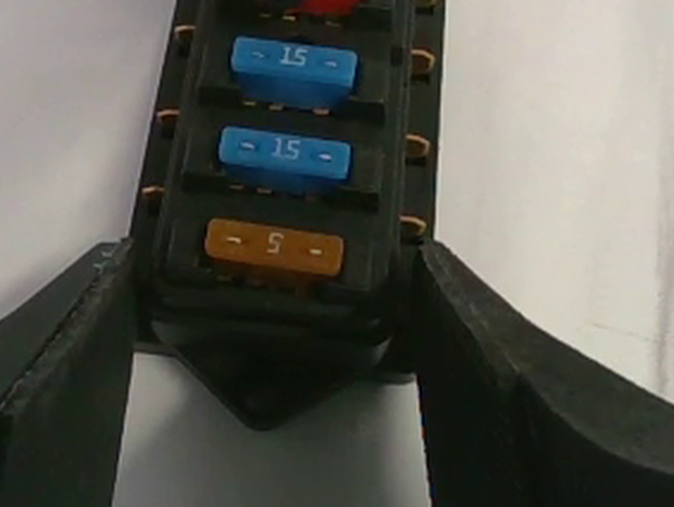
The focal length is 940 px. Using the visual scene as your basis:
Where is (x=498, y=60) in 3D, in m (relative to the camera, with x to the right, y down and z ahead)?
(0.032, -0.038, 0.183)

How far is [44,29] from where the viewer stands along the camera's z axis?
180 millimetres

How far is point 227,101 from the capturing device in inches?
5.64

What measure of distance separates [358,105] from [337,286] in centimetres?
2.9

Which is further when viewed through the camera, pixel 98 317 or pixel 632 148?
pixel 632 148

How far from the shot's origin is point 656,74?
0.18 metres

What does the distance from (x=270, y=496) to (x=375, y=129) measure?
6.1 cm

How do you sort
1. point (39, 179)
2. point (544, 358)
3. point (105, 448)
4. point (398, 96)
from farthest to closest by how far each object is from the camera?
1. point (39, 179)
2. point (398, 96)
3. point (105, 448)
4. point (544, 358)

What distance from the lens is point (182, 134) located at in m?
0.14

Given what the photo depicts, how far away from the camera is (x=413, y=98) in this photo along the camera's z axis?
0.15 metres

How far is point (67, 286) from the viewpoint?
11.8cm

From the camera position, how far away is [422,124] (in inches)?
6.04

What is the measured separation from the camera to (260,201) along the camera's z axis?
0.14m

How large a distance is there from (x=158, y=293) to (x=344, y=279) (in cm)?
2.7

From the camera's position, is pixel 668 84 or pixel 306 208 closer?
pixel 306 208

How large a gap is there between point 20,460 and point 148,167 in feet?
0.24

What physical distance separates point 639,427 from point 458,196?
0.319 feet

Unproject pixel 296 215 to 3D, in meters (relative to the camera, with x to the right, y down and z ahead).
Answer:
(-0.006, -0.006, 0.137)

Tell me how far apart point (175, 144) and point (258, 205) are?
1.7cm

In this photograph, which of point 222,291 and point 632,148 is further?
point 632,148

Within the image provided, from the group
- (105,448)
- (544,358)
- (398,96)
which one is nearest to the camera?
(544,358)

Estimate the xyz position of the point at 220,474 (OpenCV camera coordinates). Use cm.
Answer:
(-1.9, 3.5, 15.4)

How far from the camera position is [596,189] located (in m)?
0.17
